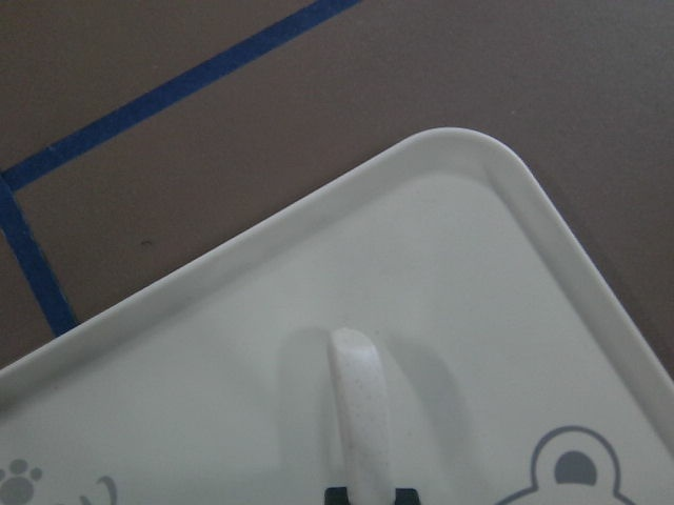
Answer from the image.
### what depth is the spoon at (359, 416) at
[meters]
0.156

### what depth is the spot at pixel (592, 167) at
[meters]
0.201

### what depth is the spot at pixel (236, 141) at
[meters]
0.200

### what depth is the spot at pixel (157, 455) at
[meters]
0.176

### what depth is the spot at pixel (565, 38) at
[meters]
0.211

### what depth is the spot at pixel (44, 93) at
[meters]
0.202

